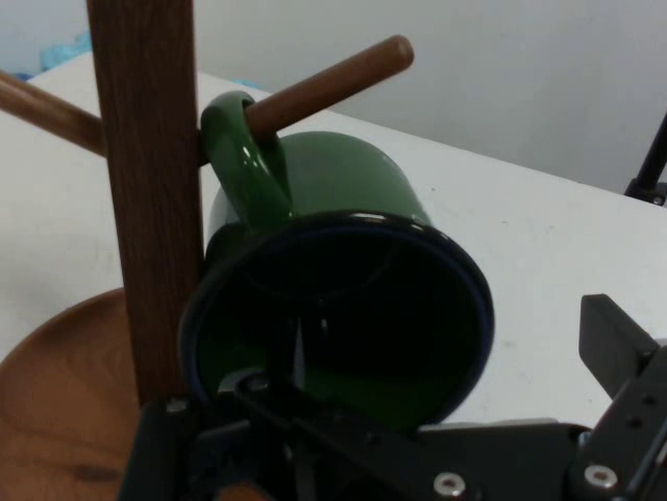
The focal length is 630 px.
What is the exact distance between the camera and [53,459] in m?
0.230

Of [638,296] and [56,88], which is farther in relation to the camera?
[56,88]

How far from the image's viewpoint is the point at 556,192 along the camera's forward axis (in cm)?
44.7

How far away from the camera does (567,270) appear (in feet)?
1.223

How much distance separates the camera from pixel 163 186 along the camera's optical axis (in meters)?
0.168

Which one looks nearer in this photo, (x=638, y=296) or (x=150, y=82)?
(x=150, y=82)

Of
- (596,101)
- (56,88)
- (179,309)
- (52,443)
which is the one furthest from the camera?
(596,101)

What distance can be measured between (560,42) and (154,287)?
27.67 inches

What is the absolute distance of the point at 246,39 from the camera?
0.876m

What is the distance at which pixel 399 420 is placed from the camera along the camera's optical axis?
0.204m

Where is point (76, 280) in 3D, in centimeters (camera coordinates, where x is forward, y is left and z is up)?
(32.3, 13.1, -1.6)

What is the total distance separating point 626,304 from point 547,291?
1.72 inches

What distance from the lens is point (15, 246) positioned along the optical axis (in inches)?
13.25

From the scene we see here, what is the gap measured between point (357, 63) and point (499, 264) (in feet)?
0.753

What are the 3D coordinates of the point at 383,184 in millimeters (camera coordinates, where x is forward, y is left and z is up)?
(190, -15, 20)

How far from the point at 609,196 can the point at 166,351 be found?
1.176 ft

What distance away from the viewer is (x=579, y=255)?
38.7cm

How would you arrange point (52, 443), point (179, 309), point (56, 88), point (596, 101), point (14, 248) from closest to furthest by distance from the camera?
1. point (179, 309)
2. point (52, 443)
3. point (14, 248)
4. point (56, 88)
5. point (596, 101)

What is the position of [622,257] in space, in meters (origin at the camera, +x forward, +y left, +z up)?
(0.390, -0.177, -0.005)

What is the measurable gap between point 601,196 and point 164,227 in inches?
14.35

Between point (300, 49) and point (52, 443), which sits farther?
point (300, 49)

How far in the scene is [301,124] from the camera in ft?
1.542

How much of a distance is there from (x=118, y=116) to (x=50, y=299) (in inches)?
7.32
